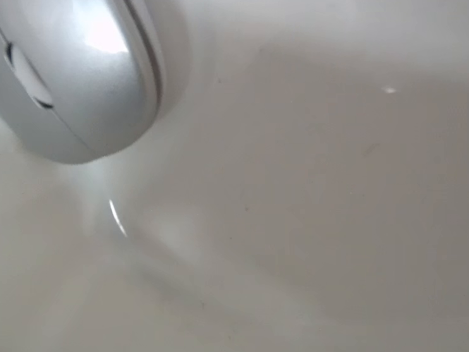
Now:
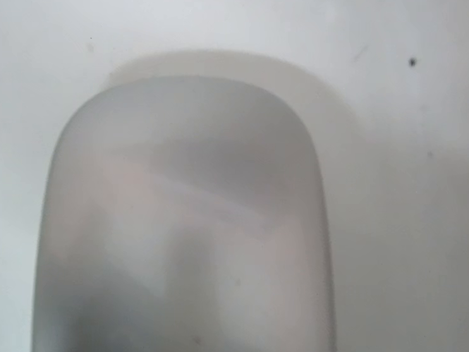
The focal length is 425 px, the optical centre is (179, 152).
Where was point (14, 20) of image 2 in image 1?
out of view
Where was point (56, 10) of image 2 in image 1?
out of view
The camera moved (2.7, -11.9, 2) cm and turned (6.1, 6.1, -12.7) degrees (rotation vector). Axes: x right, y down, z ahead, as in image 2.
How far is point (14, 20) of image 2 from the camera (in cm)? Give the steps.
Match in image 1: out of view, so can't triangulate
Estimated depth ~ 10.5 cm
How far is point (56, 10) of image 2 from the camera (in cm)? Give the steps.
Match in image 1: out of view, so can't triangulate
Estimated depth ~ 10.4 cm
